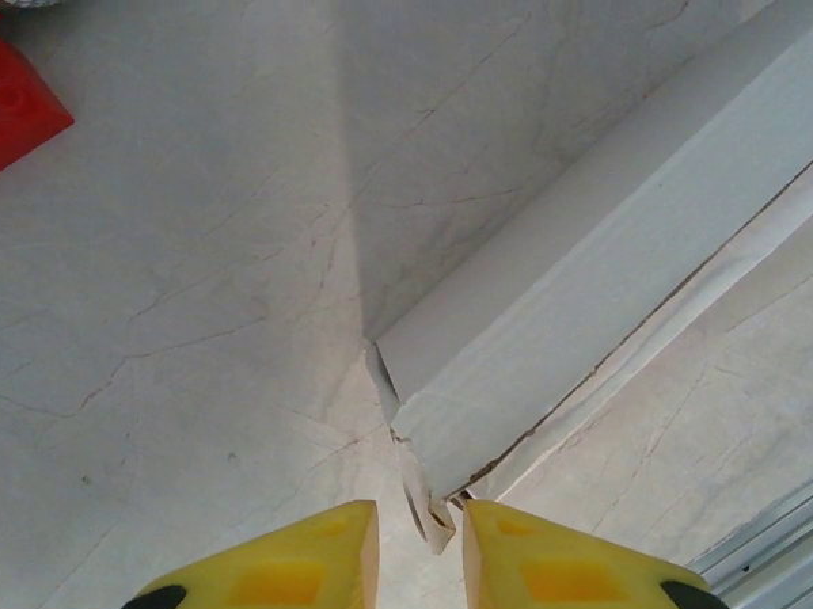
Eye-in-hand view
Starting from the centre of the picture, which direction leads away from the box at (629, 258), right or left? -> left
Were the red block at (18, 103) dragged directly away from the gripper, would it drift right or left in this view? -> left
